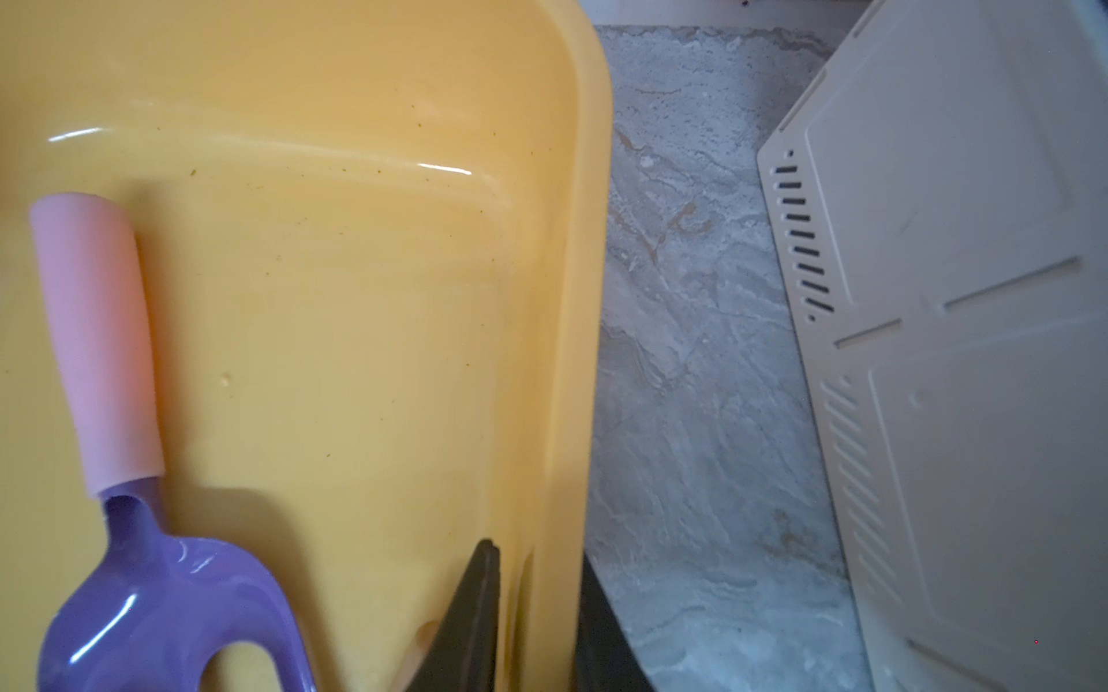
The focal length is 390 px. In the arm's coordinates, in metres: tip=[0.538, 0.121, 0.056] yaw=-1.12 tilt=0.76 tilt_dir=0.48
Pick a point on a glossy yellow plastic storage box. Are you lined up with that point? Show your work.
Glossy yellow plastic storage box: at (359, 300)
Going straight down, the gripper lands at: (534, 561)
Error right in the picture ≈ -0.062 m
Error up in the picture ≈ 0.072 m
Picture right, in the arm's axes = (cos(yaw), sin(yaw)) = (cos(-1.12), sin(-1.12)) = (0.436, -0.900)
Picture up, in the arm's axes = (-sin(yaw), cos(yaw)) = (0.900, 0.436)
Move = error right × picture right + error up × picture up = -0.062 × (0.436, -0.900) + 0.072 × (0.900, 0.436) = (0.038, 0.087) m
Target = tip + move = (0.538, 0.121) + (0.038, 0.087) = (0.576, 0.208) m
Length of the move = √(0.038² + 0.087²) = 0.095 m
Lined up (within 0.02 m)? 0.095 ≥ 0.02, so no
